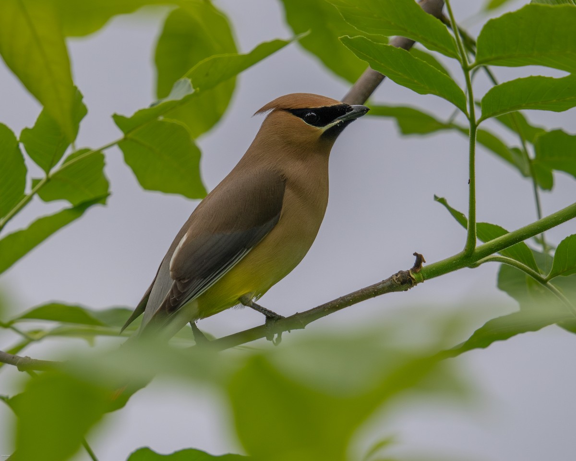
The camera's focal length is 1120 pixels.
How wide is the bird, so I know how far to open the claw? Report lengths in inches. A rough figure will do. Spell it out.
Answer: two inches
camera to the bird distance pls
Report lengths in inches. A rough figure will do. Spell it out.
Answer: twenty inches
